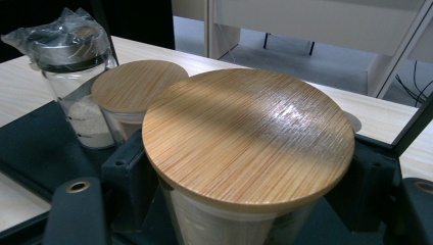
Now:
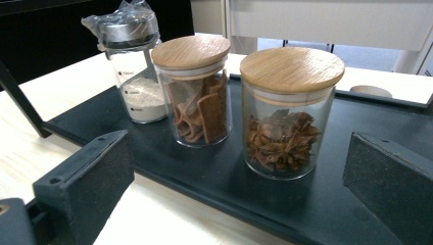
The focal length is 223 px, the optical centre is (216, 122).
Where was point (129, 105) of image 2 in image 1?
[75, 130]
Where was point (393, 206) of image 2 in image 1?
on the gripper
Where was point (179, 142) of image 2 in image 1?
hidden
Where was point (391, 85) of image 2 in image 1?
[361, 110]
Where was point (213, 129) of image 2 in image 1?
hidden
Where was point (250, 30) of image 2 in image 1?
[233, 19]
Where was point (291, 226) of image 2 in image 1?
out of view
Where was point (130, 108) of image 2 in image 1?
[77, 133]
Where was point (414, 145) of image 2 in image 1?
hidden
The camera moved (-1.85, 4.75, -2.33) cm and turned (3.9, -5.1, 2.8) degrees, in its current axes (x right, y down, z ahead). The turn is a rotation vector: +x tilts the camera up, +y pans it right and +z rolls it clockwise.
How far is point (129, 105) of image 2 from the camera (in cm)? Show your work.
Same point in image 1: (75, 130)
Lens distortion: small
Corrected for the turn = (75, 130) rotated by (-3.9, 5.1, -2.8) degrees = (102, 151)
Parallax in y = 151 - 105 = 46 px
Pixels from centre = 151 - 122 = 29 px
Depth = (focal length * move down - pixels from centre * move ahead) / parallax = (223 * 4.75 - 29 * (-2.33)) / 46 = (1059.25 - (-67.57)) / 46 = 1126.82 / 46 = 24.5 cm
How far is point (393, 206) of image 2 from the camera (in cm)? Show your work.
Same point in image 1: it moves with the camera, so can't triangulate
Depth ≈ 6.6 cm
